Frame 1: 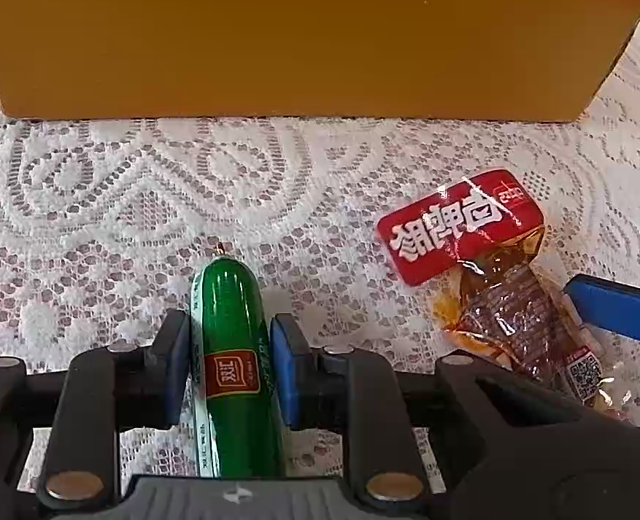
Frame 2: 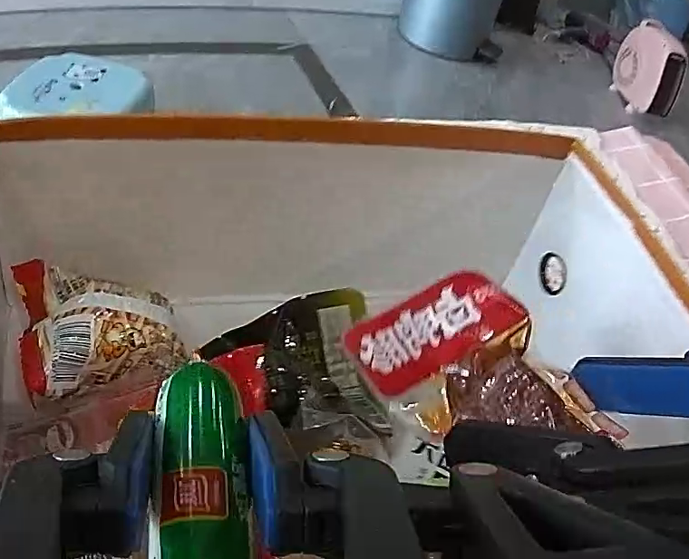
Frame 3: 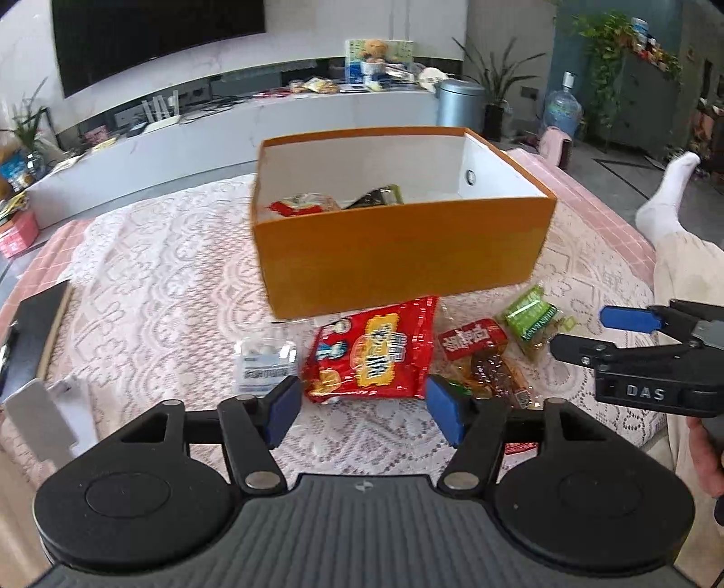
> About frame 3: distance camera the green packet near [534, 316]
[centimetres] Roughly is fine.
28
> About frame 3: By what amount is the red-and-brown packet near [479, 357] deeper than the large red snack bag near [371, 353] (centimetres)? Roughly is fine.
4
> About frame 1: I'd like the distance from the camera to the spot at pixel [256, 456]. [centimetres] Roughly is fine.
12
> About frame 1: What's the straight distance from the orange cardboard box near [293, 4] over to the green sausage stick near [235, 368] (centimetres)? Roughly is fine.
13
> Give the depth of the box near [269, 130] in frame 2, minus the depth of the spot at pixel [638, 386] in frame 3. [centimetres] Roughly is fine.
15
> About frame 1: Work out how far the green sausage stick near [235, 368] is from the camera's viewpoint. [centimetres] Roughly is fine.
13
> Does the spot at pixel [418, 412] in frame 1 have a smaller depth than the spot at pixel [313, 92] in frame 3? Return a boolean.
True
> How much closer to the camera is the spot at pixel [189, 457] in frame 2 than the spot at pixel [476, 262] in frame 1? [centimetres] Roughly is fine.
6
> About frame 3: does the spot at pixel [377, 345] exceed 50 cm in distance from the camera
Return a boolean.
False
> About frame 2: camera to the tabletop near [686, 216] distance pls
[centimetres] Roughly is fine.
55
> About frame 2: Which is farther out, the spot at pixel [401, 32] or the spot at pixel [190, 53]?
spot at pixel [401, 32]
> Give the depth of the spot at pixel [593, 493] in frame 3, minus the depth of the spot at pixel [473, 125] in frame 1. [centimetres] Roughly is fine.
-21
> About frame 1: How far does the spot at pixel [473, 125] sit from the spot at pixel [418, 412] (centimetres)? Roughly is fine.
19
